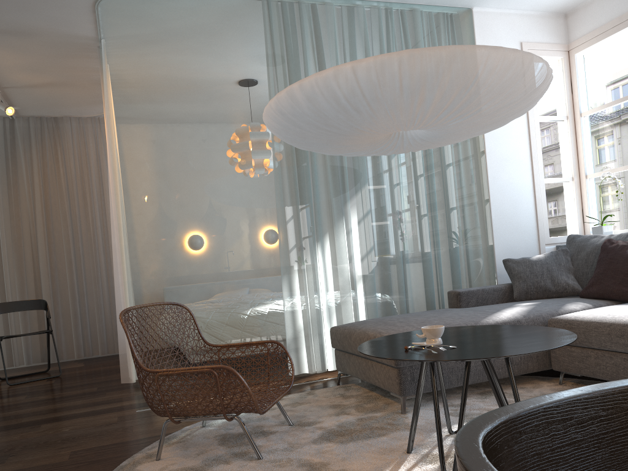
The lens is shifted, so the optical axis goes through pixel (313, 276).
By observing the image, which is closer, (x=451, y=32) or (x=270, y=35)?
(x=270, y=35)

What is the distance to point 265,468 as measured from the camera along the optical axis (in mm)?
2249

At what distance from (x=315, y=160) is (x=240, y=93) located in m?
0.69

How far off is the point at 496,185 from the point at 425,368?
103 inches

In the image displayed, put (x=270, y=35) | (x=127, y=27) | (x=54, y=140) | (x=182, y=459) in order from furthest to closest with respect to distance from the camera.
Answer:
(x=54, y=140) → (x=270, y=35) → (x=127, y=27) → (x=182, y=459)

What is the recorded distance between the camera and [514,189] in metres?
4.50

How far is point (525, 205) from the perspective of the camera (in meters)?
4.53

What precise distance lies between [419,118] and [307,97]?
0.52 m

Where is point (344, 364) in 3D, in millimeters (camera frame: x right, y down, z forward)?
(200, 580, 3565)

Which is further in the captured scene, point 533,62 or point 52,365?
point 52,365

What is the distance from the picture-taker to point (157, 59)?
3.59m

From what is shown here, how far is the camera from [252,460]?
237 centimetres

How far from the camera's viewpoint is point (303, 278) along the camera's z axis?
389cm

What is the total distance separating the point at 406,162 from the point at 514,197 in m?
1.03

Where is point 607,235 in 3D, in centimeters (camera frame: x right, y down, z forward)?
(209, -29, 387)

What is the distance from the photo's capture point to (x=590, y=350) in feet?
9.40

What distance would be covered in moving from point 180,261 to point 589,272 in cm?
282

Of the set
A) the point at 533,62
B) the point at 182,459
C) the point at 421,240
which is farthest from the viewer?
the point at 421,240

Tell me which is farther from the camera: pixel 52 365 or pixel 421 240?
pixel 52 365

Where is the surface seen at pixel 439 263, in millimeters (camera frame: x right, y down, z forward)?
(985, -101, 4257)

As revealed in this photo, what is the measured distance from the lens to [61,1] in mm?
3691

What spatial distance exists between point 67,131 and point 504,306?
509 cm

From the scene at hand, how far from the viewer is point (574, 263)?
394cm
